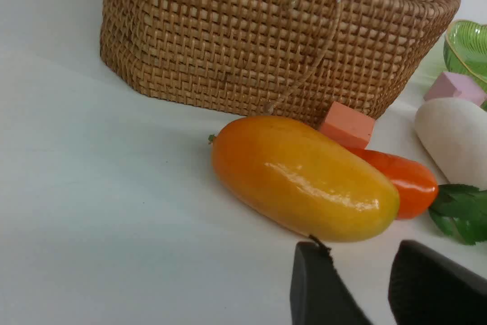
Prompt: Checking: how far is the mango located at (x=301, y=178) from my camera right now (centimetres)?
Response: around 22.8 centimetres

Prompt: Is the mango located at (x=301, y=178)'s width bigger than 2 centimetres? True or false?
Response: true

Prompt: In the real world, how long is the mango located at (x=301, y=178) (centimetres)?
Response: around 11.3 centimetres

